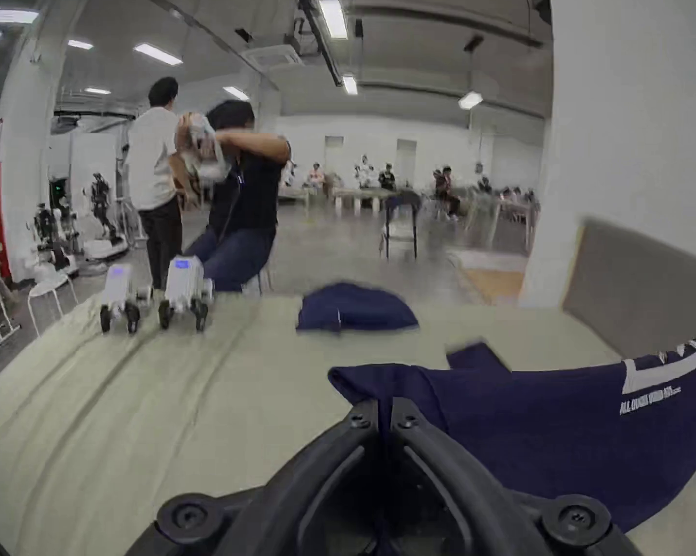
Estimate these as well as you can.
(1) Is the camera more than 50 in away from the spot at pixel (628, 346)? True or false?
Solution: False.
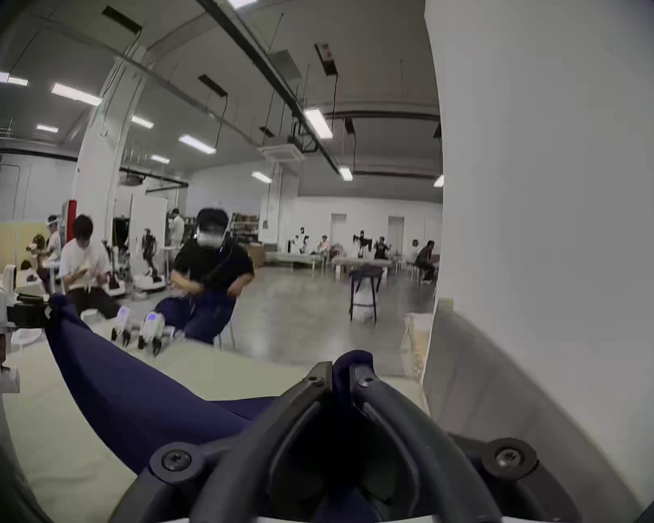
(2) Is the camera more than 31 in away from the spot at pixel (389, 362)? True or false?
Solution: True.
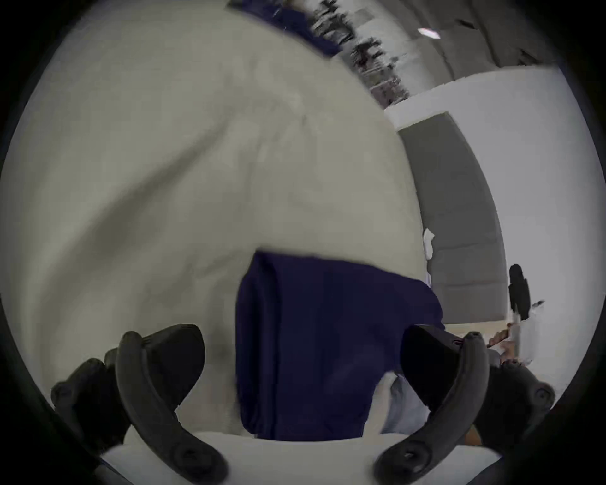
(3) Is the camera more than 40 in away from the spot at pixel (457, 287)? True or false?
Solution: False.
